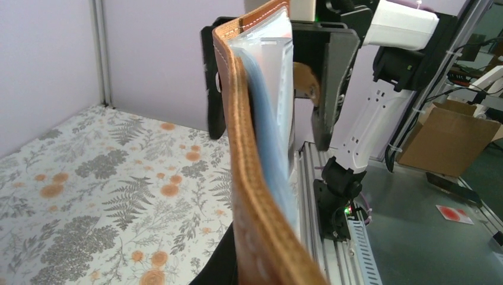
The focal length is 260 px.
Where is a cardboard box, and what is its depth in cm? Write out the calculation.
Location: (451, 136)
Endpoints: (435, 172), (473, 106)
Size in pixels = √((473 − 435)² + (172 − 106)²) = 76 px
True size ≈ 25.4 cm
Distance from the camera = focal length × true size / size in pixels = 260 × 25.4 / 76 = 86.9 cm
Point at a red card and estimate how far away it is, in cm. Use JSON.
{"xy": [455, 215], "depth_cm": 73.8}
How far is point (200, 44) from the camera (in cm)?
79.4
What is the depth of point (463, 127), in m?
0.826
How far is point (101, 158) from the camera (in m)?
0.647
